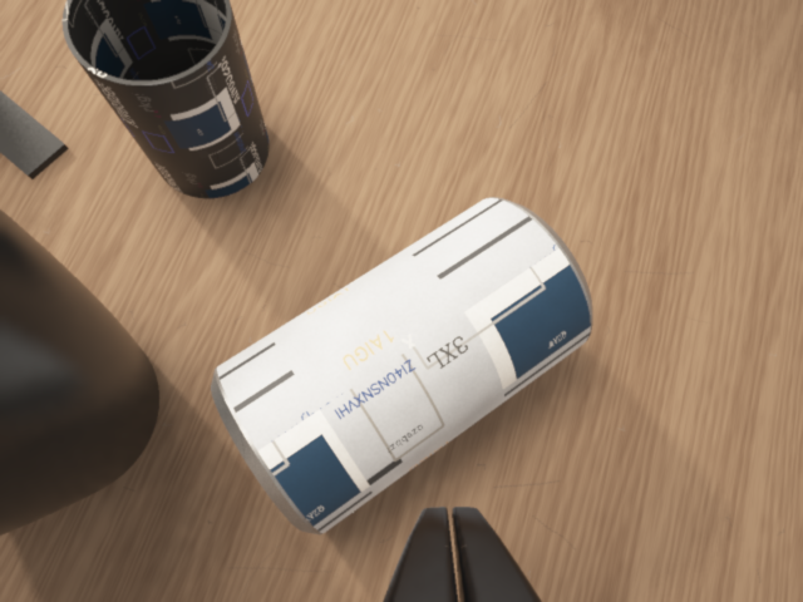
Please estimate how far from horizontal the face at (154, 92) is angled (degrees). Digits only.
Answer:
90
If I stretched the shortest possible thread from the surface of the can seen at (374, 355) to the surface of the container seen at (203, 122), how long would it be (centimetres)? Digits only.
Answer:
7.4
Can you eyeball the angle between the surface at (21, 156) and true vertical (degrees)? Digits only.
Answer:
90
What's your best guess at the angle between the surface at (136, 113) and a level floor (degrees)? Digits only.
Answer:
89
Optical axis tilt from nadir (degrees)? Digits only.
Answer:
16
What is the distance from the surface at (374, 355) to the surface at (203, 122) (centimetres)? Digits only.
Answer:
10.6
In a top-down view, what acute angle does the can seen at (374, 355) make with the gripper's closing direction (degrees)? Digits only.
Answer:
34
